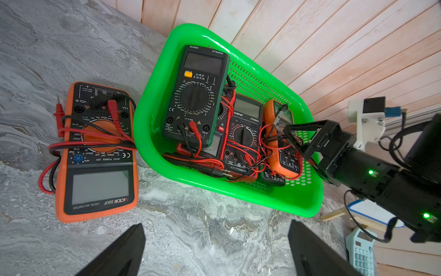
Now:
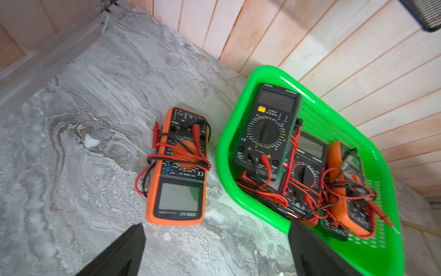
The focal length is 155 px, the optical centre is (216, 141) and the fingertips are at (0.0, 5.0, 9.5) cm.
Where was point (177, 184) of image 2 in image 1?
[95, 172]
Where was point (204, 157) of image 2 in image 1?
[128, 137]
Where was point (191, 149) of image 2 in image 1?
[109, 130]
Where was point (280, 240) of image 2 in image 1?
[228, 201]
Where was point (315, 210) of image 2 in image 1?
[254, 165]
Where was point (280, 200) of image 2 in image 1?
[216, 164]
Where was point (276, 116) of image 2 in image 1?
[204, 79]
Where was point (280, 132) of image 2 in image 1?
[209, 96]
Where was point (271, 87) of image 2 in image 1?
[197, 49]
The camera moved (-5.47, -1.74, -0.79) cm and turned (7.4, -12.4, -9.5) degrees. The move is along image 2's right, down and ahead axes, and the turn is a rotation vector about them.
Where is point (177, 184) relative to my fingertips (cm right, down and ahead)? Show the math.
Same point in image 1: (95, 172)
Lens distortion: small
With the camera's turn undone = (95, 172) rotated by (-7.4, 12.4, 9.5) degrees = (135, 172)
Parallax in x = 135 - 177 = -42 px
Pixels from centre = 135 - 216 = -81 px
Depth = (focal length * move right - pixels from centre * move ahead) / parallax = (155 * (-5.47) - (-81) * (-0.79)) / (-42) = (-847.85 - 63.99) / (-42) = -911.84 / (-42) = 21.7 cm
Right of the camera: about -5.5 cm
Down from the camera: about 5.6 cm
Offset = (right, down, depth) - fingertips = (-5.5, 5.6, 21.7) - (0.0, 5.0, 9.5) = (-5.5, 0.6, 12.2) cm
If I closed now, would that point be between the fingertips? no
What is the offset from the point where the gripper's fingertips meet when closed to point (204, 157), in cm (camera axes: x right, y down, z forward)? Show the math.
Same point in image 1: (128, 137)
Lens distortion: small
With the camera's turn undone = (128, 137) rotated by (-7.4, 12.4, 9.5) degrees = (168, 146)
Parallax in x = 168 - 204 = -36 px
Pixels from centre = 168 - 216 = -48 px
Depth = (focal length * move right - pixels from centre * move ahead) / parallax = (155 * (-5.47) - (-48) * (-0.79)) / (-36) = (-847.85 - 37.92) / (-36) = -885.77 / (-36) = 24.6 cm
Right of the camera = (x - centre x) * depth / focal length = (204 - 216) * 24.6 / 155 = -1.9 cm
Down from the camera = (y - centre y) * depth / focal length = (157 - 141) * 24.6 / 155 = 2.5 cm
Offset = (right, down, depth) - fingertips = (-1.9, 2.5, 24.6) - (0.0, 5.0, 9.5) = (-1.9, -2.5, 15.1) cm
If I closed now, would that point be between the fingertips? no
